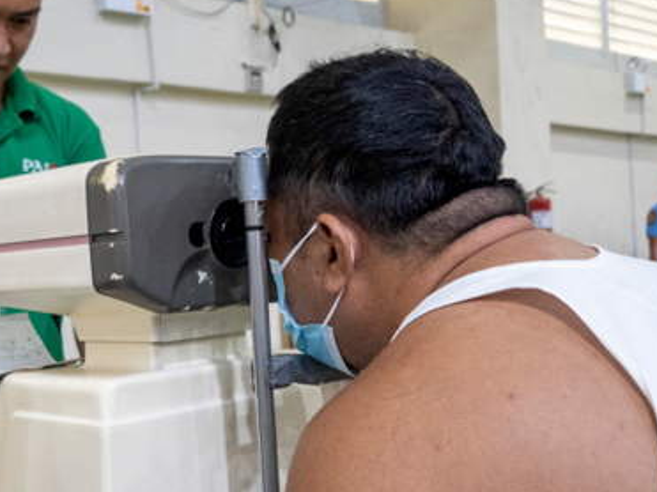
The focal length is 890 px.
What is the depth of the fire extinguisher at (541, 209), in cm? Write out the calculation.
Opposite edges: (547, 181), (547, 230)
Physical span: about 27.0 cm
Span in the image = 230 - 181 = 49 px
Depth = focal length * physical span / span in the image = 890 * 27.0 / 49 = 490.4 cm
